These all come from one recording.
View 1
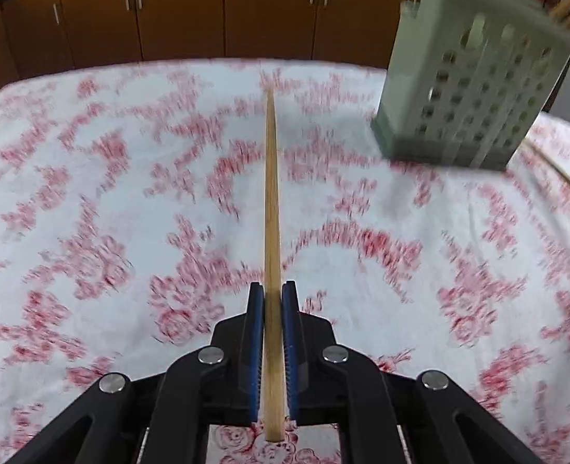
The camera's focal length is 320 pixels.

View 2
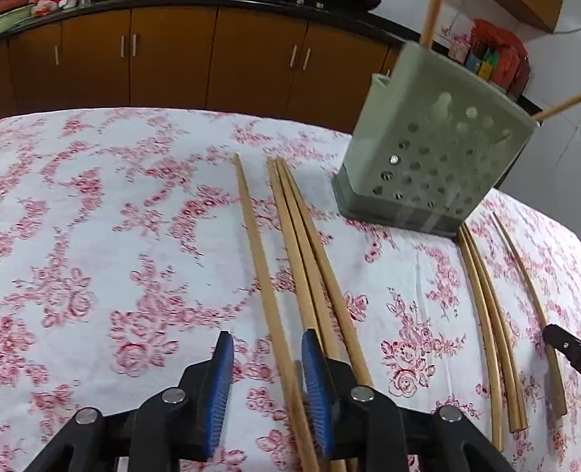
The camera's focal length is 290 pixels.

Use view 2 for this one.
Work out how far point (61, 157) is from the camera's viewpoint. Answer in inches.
8.0
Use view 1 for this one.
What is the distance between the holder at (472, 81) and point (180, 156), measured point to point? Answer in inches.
8.0
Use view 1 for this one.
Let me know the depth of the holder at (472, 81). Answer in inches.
6.5
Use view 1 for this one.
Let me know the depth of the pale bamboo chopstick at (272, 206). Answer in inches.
6.2
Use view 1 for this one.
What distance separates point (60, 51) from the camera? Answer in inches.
41.2
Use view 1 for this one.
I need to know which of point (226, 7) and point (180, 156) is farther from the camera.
point (226, 7)
